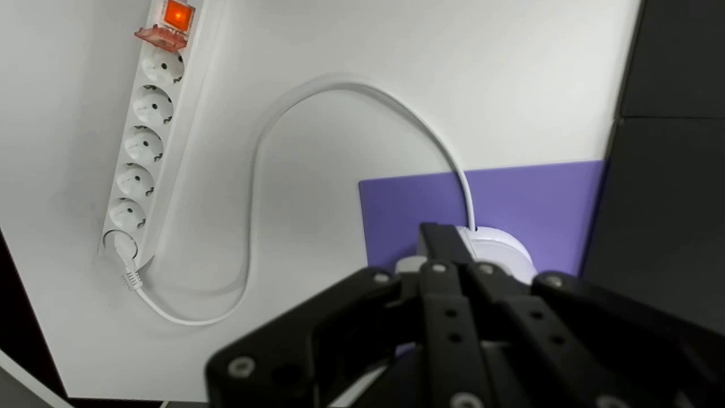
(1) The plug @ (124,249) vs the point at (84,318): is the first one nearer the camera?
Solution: yes
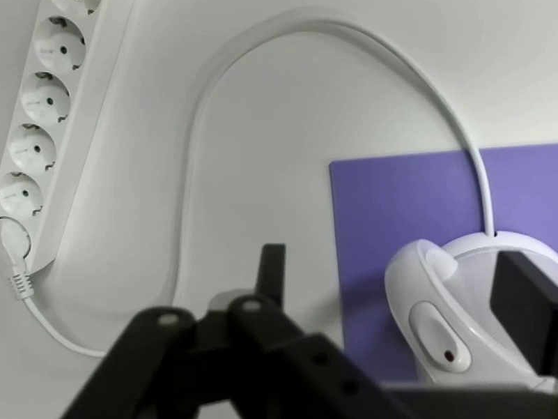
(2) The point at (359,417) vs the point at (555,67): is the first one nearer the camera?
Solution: yes
